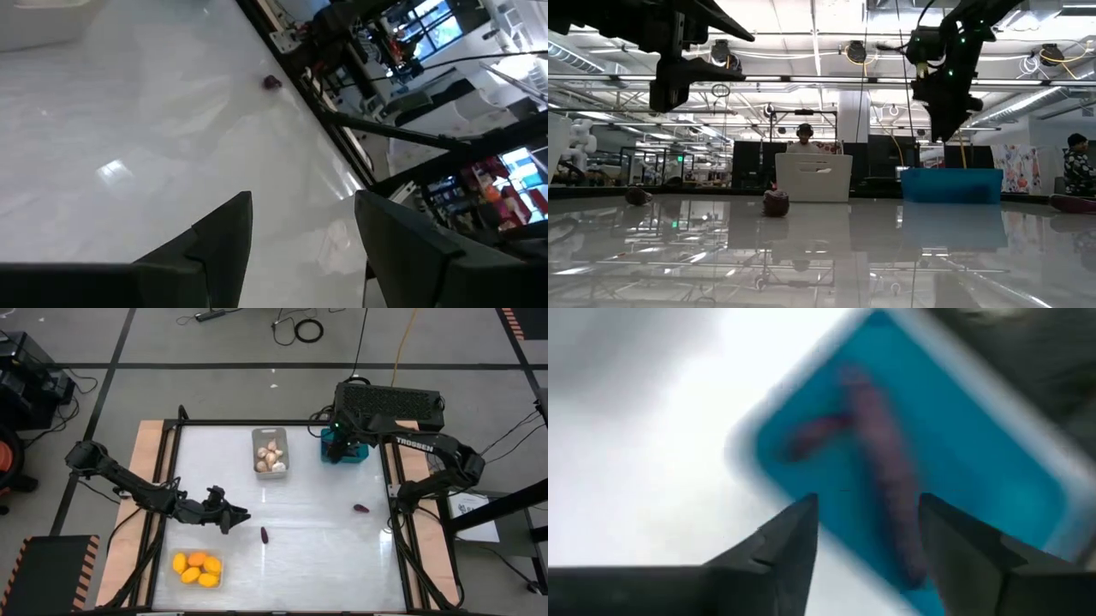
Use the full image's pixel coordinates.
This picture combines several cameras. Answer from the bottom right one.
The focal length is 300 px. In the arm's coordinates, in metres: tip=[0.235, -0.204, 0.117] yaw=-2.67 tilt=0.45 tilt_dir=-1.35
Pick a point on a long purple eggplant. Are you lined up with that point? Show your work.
Long purple eggplant: pixel (882, 470)
Where the gripper would land: (836, 488)
Offset right in the picture ≈ 0.034 m
Offset up in the picture ≈ 0.014 m
Picture right, in the arm's axes = (cos(yaw), sin(yaw)) = (cos(-2.67), sin(-2.67)) = (-0.891, -0.454)
Picture up, in the arm's axes = (-sin(yaw), cos(yaw)) = (0.454, -0.891)
Move = offset right * picture right + offset up * picture up = 0.034 * (-0.891, -0.454) + 0.014 * (0.454, -0.891) = (-0.024, -0.028) m
New position = tip + move = (0.235, -0.204) + (-0.024, -0.028) = (0.211, -0.232) m
Distance to move = sqrt((-0.024)^2 + (-0.028)^2) = 0.037 m
Lined up (within 0.02 m)? 0.037 >= 0.02, so no
